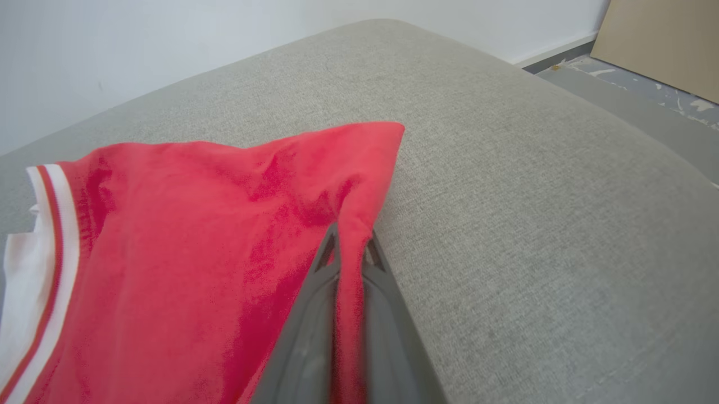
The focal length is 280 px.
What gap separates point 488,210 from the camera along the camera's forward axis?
0.491 ft

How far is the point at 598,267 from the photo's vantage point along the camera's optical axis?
0.405ft

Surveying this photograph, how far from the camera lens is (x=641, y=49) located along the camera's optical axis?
0.705 meters

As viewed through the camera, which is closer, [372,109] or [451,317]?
[451,317]

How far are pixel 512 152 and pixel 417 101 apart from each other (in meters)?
0.087

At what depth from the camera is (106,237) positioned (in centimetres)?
13.5

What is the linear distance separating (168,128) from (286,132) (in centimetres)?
12.1

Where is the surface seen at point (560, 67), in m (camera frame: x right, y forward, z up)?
(0.607, 0.814, 0.475)

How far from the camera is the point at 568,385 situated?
0.098 meters

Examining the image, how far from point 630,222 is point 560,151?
0.191 feet

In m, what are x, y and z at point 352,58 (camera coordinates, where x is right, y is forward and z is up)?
(-0.010, 0.293, 0.178)

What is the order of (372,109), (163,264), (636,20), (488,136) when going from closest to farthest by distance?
(163,264) → (488,136) → (372,109) → (636,20)

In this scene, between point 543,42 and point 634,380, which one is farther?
point 543,42

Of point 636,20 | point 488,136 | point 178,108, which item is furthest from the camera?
point 636,20

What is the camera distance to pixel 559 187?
0.502ft

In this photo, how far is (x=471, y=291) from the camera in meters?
0.125

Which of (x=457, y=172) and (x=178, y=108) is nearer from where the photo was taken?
(x=457, y=172)

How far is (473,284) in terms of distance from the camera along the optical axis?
127mm

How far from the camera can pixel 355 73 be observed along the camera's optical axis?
0.266m

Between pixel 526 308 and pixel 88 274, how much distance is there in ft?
0.670

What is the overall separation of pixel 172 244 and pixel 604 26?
118.2 cm

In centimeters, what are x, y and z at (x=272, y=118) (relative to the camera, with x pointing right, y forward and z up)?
(-7.4, 22.8, 8.7)

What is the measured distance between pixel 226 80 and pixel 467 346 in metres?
0.344
